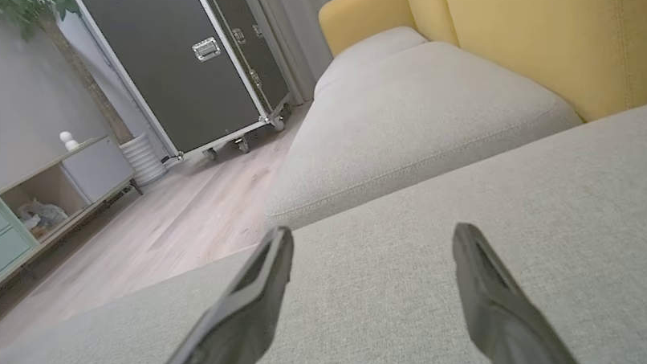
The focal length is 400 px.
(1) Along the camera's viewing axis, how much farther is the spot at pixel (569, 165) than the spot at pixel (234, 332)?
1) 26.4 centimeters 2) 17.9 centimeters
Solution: 1
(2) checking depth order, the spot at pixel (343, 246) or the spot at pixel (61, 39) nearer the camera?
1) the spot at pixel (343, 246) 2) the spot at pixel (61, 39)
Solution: 1
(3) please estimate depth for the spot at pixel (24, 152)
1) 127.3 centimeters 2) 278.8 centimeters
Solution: 2
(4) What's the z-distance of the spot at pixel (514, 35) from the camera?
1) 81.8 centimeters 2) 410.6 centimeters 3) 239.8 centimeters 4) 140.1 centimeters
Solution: 1
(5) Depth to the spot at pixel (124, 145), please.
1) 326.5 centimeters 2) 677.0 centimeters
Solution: 1
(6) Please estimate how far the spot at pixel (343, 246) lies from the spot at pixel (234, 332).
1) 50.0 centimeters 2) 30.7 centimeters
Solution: 2
